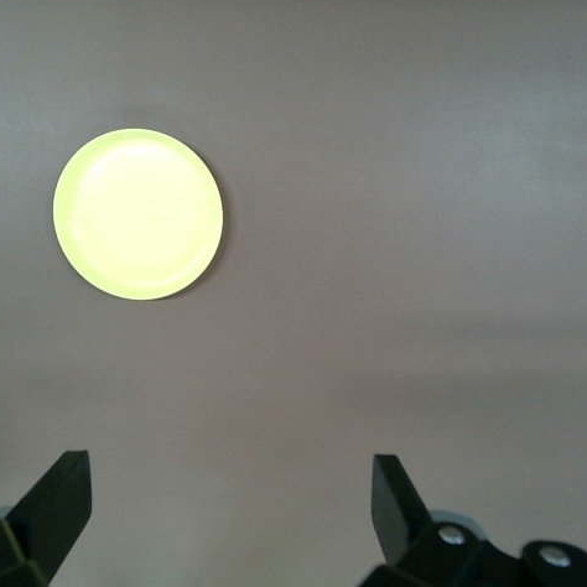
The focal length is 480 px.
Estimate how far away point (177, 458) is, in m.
0.59
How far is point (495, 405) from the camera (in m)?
0.57
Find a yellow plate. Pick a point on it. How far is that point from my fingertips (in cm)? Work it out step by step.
Where the fingertips would meet: pixel (236, 466), depth ≈ 16.4 cm
Yellow plate: pixel (136, 202), depth ≈ 53.0 cm
Ahead = object depth - fingertip depth = 53.0 - 16.4 = 36.6 cm
Right of the fingertips ≈ -13.5 cm
Down from the fingertips ≈ -15.9 cm
Distance = sqrt(ahead^2 + right^2 + down^2) = sqrt(36.6^2 + (-13.5)^2 + (-15.9)^2) = 42.1 cm
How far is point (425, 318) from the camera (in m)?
0.56
